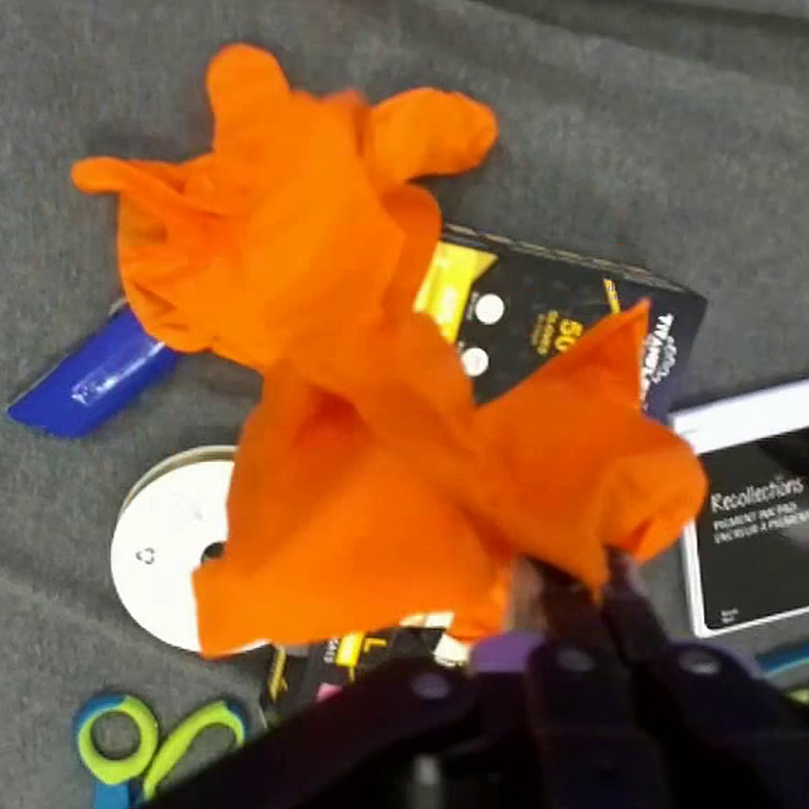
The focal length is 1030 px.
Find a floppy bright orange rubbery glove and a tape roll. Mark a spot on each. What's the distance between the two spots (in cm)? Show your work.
Floppy bright orange rubbery glove: at (402, 487), depth ≈ 16.3 cm
Tape roll: at (171, 515), depth ≈ 46.5 cm
Offset in the image plane ≈ 10.4 cm
Depth offset = 46.5 - 16.3 = 30.2 cm
Straight-line distance = sqrt(offset in the image plane^2 + depth offset^2) = sqrt(10.4^2 + 30.2^2) = 31.9 cm
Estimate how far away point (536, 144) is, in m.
0.44
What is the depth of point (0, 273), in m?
0.44
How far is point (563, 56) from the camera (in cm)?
42.6
